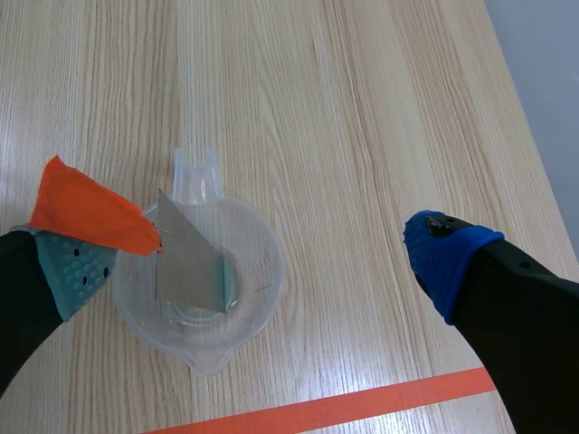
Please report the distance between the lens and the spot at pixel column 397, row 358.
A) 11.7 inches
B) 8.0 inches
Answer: A
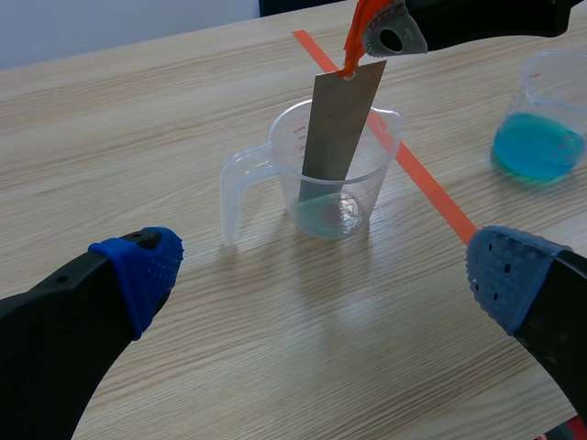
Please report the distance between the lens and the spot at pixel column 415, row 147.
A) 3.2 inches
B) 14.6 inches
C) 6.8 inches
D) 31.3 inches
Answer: B
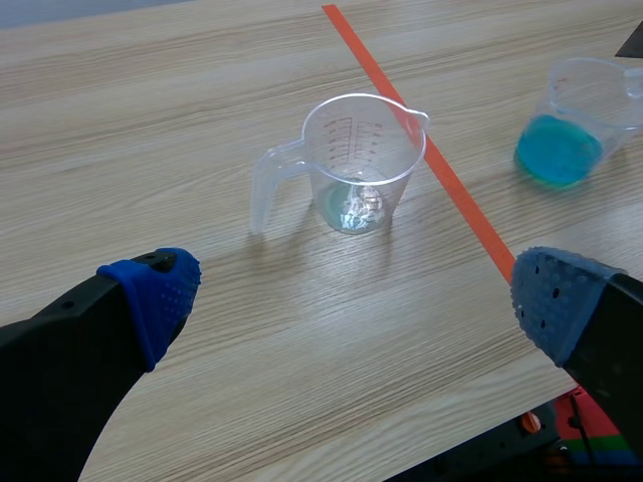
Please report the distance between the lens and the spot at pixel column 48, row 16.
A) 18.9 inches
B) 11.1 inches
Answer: A
